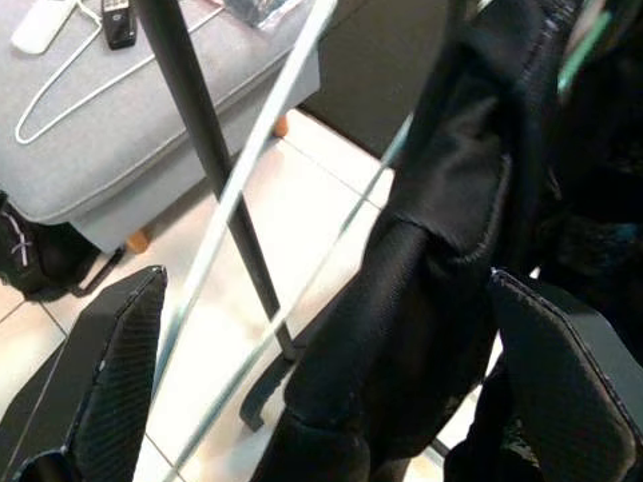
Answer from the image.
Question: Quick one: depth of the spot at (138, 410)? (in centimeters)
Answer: Approx. 8.7 centimeters

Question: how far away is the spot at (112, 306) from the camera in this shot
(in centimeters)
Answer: Approx. 8.8 centimeters

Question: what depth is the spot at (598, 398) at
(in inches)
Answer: Approx. 3.0 inches

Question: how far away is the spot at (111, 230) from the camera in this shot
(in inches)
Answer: Approx. 28.4 inches

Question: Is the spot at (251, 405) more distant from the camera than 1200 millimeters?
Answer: No

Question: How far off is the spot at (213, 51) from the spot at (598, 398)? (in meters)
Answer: Approx. 0.673 meters

